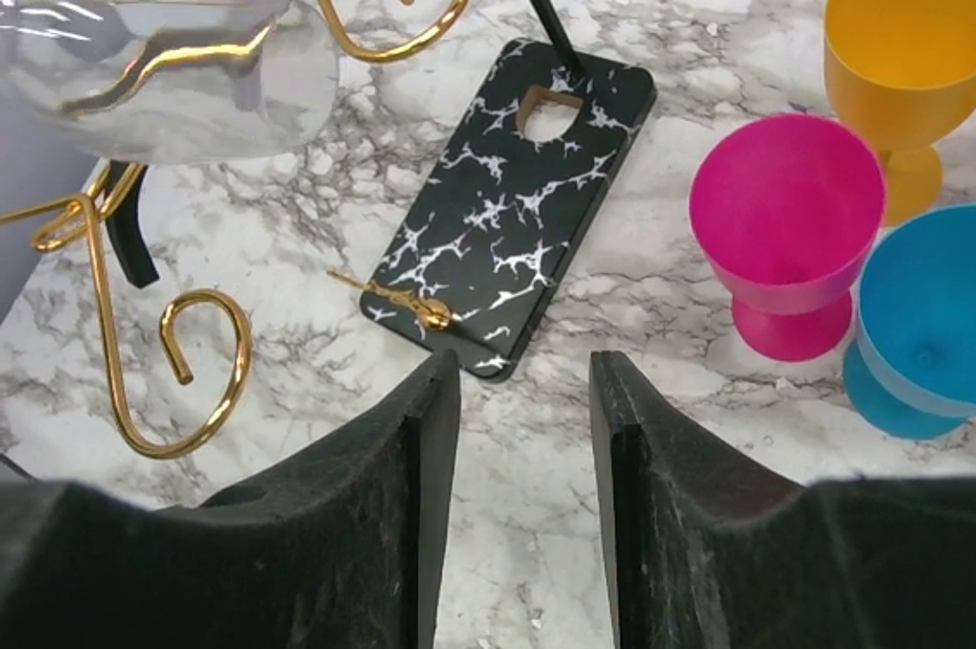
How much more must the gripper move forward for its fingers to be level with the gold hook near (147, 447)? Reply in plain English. The fingertips would draw level with the gold hook near (147, 447) after a forward move of 13mm.
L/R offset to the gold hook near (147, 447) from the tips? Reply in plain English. The lateral shift required before the jaws line up with the gold hook near (147, 447) is 119mm to the left.
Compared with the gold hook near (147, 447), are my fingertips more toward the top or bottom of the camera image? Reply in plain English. The fingertips are closer to the top edge than the gold hook near (147, 447).
